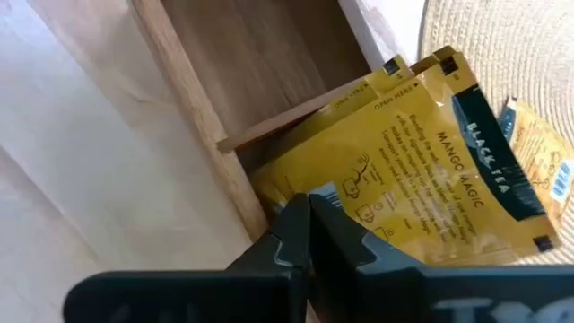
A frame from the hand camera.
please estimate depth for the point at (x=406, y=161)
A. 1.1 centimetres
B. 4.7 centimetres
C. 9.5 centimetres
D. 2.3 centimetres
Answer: C.
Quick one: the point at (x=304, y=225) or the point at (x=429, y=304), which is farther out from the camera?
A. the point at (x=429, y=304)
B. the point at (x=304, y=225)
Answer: B.
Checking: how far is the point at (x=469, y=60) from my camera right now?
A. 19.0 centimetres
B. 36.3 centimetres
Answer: A.
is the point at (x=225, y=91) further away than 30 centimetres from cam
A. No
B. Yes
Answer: A.
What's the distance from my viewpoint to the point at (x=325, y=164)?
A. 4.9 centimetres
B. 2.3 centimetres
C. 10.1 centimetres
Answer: C.
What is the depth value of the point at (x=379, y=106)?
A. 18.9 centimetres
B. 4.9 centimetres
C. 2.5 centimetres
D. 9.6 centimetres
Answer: D.
